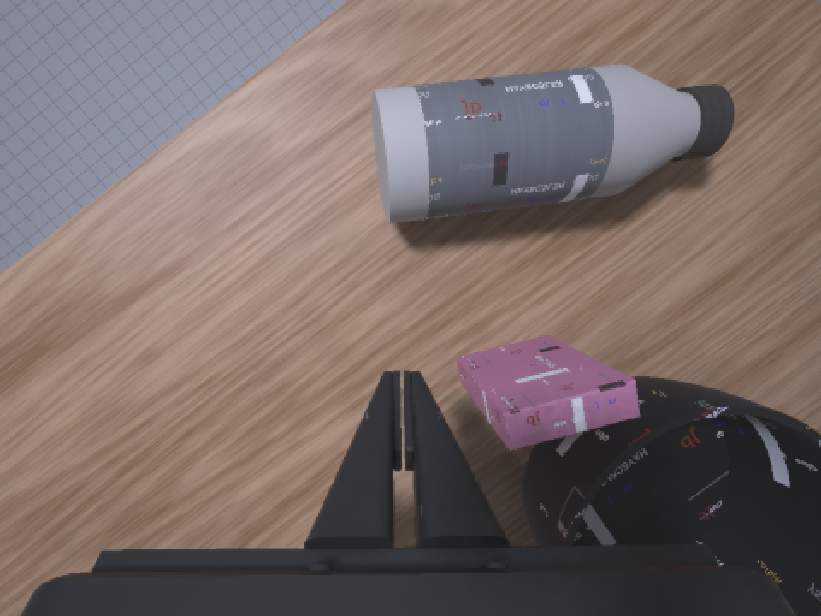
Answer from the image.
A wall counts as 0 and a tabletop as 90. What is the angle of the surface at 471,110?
67 degrees
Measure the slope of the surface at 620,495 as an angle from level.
0 degrees
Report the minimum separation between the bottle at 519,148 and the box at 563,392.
6.6 cm
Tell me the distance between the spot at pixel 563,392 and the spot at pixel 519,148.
9.1 cm
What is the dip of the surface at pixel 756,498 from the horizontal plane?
81 degrees
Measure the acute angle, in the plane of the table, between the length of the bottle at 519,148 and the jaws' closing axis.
7 degrees
